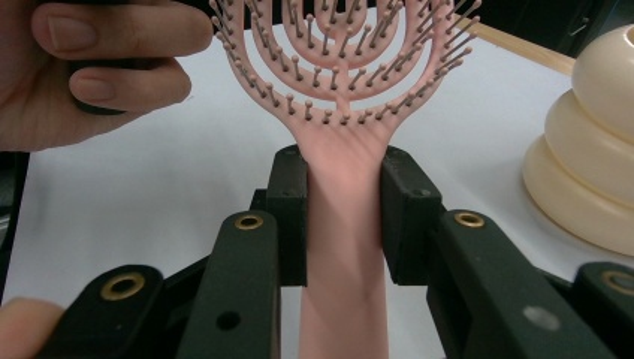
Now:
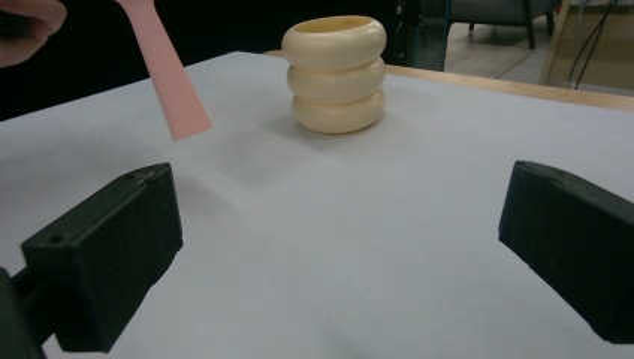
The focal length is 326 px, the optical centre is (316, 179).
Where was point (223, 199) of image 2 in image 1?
out of view
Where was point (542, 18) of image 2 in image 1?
out of view
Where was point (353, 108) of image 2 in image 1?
out of view
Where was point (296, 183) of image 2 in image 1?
out of view
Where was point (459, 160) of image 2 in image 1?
out of view
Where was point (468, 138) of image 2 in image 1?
out of view
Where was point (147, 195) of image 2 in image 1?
on the gripper
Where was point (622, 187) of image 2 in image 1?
out of view
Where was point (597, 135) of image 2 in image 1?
out of view
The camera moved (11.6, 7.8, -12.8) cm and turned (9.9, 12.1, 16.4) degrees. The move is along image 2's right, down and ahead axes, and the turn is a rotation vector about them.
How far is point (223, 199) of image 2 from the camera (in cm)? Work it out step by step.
Match in image 1: out of view, so can't triangulate
Depth ≈ 26.7 cm
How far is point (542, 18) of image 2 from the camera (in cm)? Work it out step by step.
Match in image 1: out of view, so can't triangulate
Depth ≈ 327.2 cm
